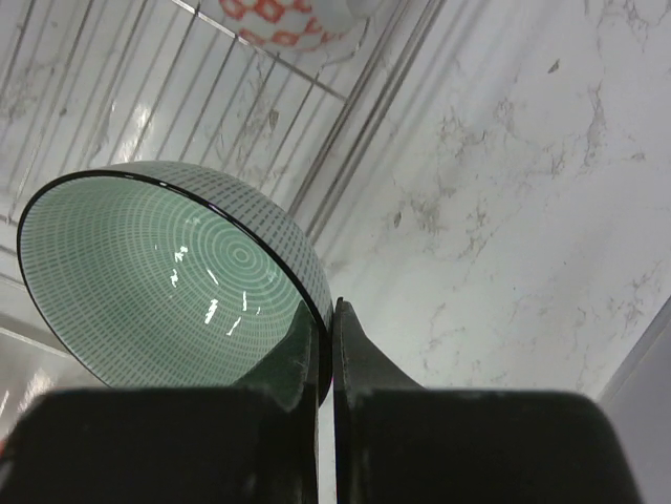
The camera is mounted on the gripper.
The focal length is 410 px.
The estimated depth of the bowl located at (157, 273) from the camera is 17.3 cm.
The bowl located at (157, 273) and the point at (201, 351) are 3.8 cm apart.
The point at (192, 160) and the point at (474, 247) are 24.7 cm apart.
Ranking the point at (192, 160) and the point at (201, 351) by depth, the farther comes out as the point at (192, 160).
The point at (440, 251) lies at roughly 35.7 cm from the camera.
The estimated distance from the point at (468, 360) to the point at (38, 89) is 41.8 cm.
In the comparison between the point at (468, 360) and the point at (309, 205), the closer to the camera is the point at (309, 205).
